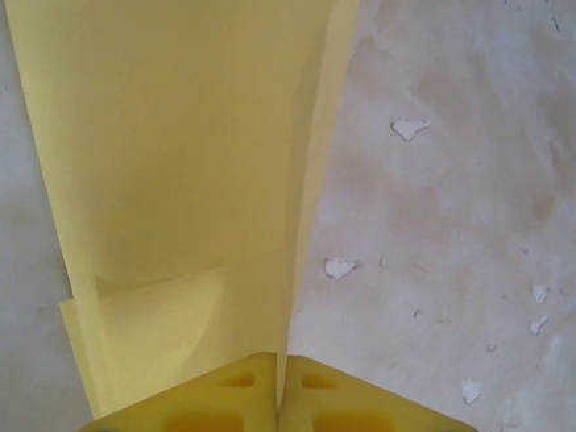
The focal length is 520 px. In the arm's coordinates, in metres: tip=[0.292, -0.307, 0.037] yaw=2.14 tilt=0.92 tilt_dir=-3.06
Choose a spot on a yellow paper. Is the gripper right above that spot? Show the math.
Yellow paper: at (182, 3)
Going straight down, the gripper lands at: (225, 379)
Gap right in the picture ≈ -0.017 m
Gap up in the picture ≈ 0.088 m
Picture right, in the arm's axes = (cos(yaw), sin(yaw)) = (cos(2.14), sin(2.14)) = (-0.539, 0.842)
Picture up, in the arm's axes = (-sin(yaw), cos(yaw)) = (-0.842, -0.539)
Move = gap right × picture right + gap up × picture up = -0.017 × (-0.539, 0.842) + 0.088 × (-0.842, -0.539) = (-0.065, -0.062) m
Target = tip + move = (0.292, -0.307) + (-0.065, -0.062) = (0.227, -0.369) m
Length of the move = √((-0.065)² + (-0.062)²) = 0.090 m
Lined up (within 0.02 m)? 0.090 ≥ 0.02, so no
